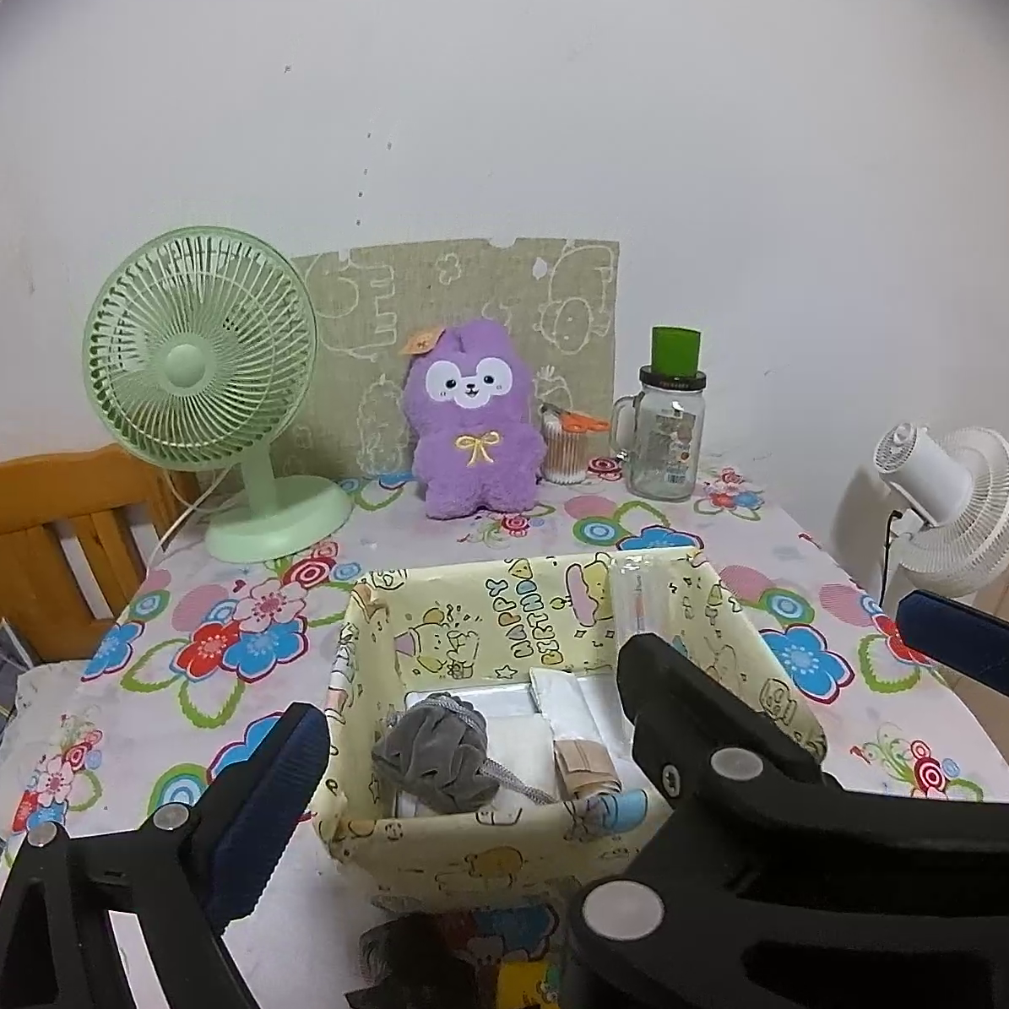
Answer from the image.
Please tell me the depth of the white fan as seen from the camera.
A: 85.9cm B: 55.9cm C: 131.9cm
B: 55.9cm

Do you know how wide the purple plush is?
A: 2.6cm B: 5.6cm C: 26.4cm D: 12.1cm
D: 12.1cm

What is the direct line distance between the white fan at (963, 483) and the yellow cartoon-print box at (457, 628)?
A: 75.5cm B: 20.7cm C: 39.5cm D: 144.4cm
A: 75.5cm

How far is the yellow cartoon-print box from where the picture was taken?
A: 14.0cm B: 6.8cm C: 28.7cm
C: 28.7cm

